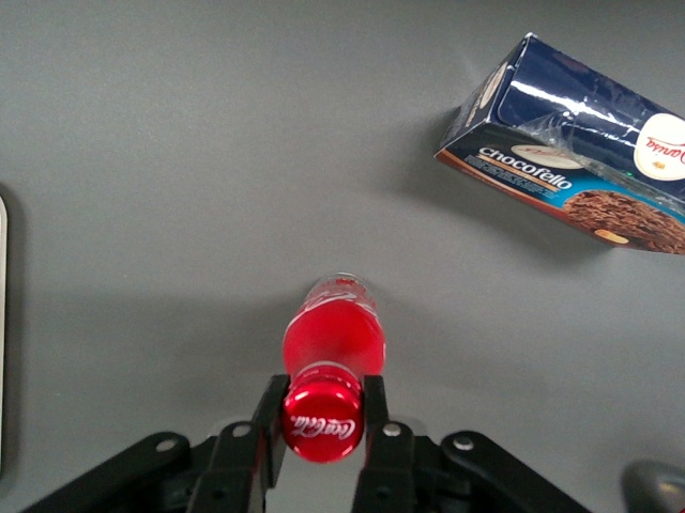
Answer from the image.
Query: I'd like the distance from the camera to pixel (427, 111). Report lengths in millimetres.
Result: 304 millimetres.
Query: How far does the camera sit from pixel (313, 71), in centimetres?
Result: 30.2 centimetres.
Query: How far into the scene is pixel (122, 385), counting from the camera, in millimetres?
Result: 324 millimetres.
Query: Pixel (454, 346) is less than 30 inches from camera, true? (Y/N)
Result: Y.
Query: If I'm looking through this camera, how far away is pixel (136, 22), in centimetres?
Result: 30.0 centimetres.
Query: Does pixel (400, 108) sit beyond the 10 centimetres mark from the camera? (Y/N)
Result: Y.
